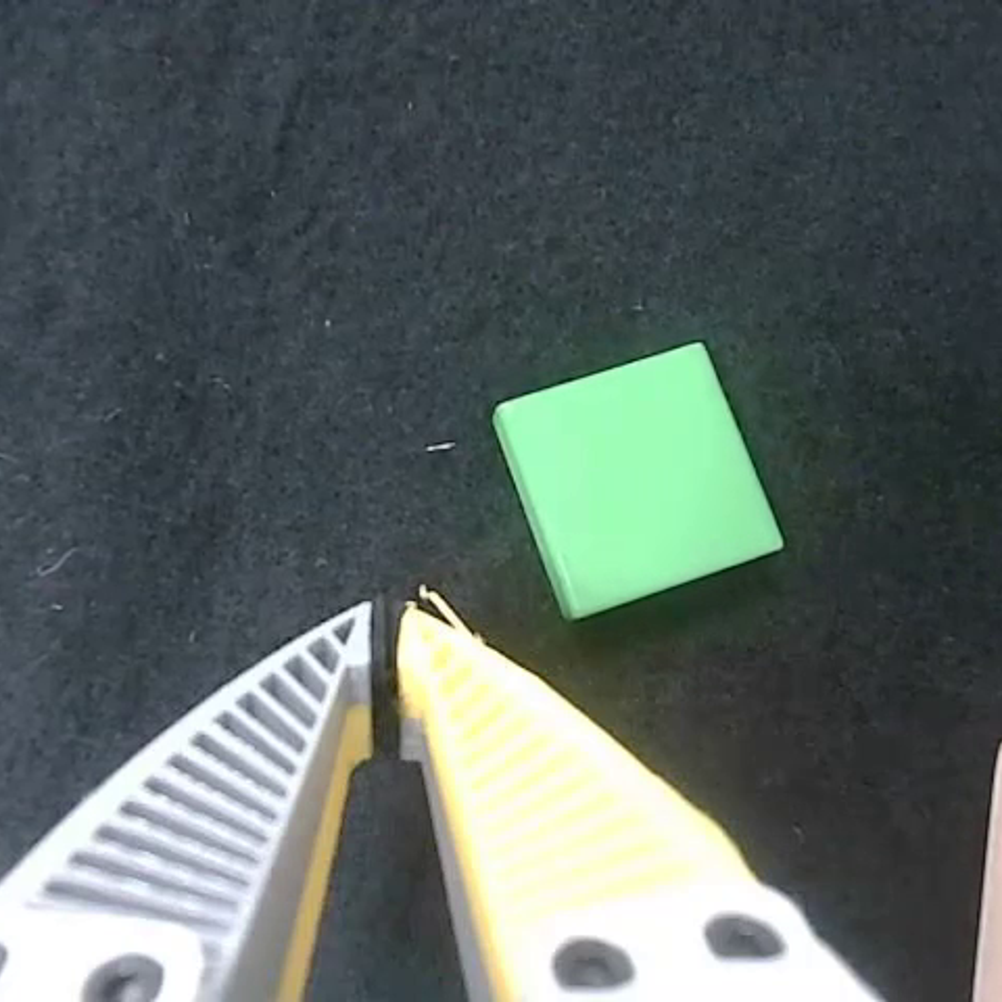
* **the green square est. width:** 1.4 inches
